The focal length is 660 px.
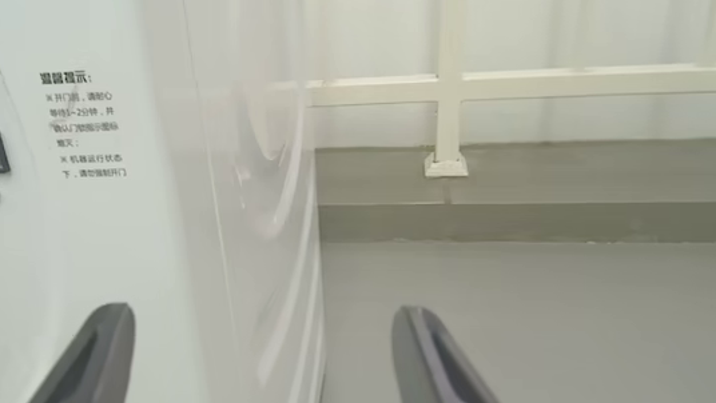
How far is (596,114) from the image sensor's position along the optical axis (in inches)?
51.91

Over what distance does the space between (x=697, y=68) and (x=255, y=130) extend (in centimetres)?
98.9

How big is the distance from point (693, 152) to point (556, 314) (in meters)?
0.52

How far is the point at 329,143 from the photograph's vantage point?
1.32 m

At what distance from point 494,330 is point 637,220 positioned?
354mm

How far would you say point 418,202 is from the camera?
1.17m

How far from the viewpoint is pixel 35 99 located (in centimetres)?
25.7

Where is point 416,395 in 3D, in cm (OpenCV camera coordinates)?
(0.8, 2.7, 9.2)

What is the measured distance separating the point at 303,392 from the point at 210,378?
35.4 centimetres

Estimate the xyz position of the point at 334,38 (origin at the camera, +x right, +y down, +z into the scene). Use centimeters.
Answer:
(-4.7, -29.0, 121.2)

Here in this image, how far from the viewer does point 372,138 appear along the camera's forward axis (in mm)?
1340

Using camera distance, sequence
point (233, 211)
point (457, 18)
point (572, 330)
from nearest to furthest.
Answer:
point (233, 211) → point (572, 330) → point (457, 18)

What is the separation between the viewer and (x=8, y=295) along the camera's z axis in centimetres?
32.3

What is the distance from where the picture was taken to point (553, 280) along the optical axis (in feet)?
3.43

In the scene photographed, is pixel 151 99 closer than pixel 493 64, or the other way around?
pixel 151 99

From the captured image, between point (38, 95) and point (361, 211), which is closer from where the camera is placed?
point (38, 95)

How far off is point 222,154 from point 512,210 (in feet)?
2.85

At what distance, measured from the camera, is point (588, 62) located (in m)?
1.21

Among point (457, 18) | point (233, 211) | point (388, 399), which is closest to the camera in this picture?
point (233, 211)

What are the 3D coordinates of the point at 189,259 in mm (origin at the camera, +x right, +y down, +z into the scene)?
(-78, 26, 293)

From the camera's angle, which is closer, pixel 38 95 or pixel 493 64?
pixel 38 95

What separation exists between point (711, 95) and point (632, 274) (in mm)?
430

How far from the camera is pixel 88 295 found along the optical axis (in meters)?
0.29
